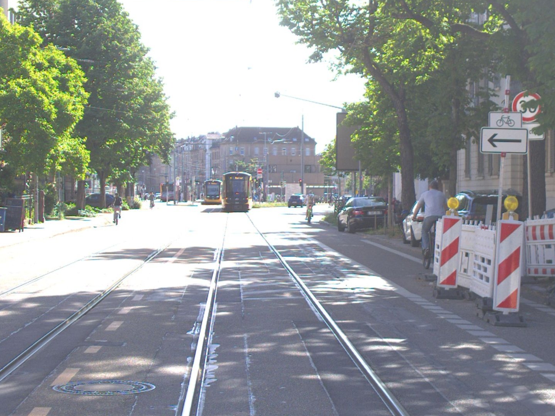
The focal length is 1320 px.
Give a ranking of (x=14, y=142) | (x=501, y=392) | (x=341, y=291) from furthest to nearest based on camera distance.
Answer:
(x=14, y=142) > (x=341, y=291) > (x=501, y=392)

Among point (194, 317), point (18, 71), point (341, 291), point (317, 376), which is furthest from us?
point (18, 71)

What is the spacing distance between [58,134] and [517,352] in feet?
155

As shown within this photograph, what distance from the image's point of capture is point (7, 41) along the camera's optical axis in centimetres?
6035

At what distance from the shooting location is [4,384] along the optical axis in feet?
34.7

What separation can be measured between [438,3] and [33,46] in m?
37.1

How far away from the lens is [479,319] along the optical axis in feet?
52.9

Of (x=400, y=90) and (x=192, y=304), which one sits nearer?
(x=192, y=304)

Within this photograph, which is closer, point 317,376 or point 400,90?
point 317,376

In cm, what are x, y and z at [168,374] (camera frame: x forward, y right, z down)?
(1092, -90, 136)

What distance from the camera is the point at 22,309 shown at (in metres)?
16.7

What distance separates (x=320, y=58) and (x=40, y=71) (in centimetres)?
1996

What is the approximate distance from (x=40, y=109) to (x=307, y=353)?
47.6 meters

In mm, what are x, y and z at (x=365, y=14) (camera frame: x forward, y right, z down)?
(42269, 2795, -6121)

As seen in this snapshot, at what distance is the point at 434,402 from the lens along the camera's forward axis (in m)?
9.82

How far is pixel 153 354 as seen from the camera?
40.2 feet

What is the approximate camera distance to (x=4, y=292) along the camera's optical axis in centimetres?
1950

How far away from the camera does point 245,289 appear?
20.4 meters

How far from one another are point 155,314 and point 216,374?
509cm

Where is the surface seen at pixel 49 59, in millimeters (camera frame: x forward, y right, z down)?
(61700, -10671, -6910)

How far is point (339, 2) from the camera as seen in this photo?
136ft

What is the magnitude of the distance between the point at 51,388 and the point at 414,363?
3451 mm

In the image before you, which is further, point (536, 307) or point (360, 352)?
point (536, 307)
